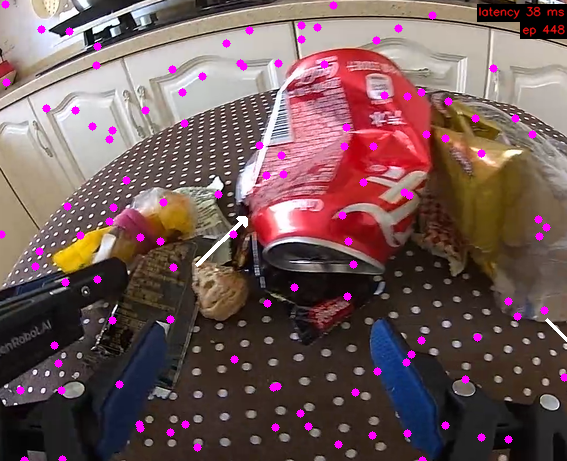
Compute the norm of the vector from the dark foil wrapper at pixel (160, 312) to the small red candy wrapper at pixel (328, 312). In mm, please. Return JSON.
{"value_mm": 85}
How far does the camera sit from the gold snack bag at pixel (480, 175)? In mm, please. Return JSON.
{"value_mm": 97}
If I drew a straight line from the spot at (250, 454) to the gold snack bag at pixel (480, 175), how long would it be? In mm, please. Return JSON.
{"value_mm": 134}
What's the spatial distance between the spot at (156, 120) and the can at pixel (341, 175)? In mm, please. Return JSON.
{"value_mm": 763}
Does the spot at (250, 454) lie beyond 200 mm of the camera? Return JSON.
{"value": false}
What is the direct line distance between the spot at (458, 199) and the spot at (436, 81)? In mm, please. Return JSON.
{"value_mm": 608}
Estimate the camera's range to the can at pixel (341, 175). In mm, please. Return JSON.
{"value_mm": 127}
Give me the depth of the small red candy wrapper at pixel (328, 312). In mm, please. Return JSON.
{"value_mm": 145}
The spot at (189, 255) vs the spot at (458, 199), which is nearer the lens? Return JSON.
{"value": "spot at (458, 199)"}
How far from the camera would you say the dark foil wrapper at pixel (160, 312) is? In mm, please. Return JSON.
{"value_mm": 157}
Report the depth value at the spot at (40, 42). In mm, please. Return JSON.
{"value_mm": 1102}
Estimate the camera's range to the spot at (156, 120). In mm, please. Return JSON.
{"value_mm": 758}
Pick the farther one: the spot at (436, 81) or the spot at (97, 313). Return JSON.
{"value": "spot at (436, 81)"}
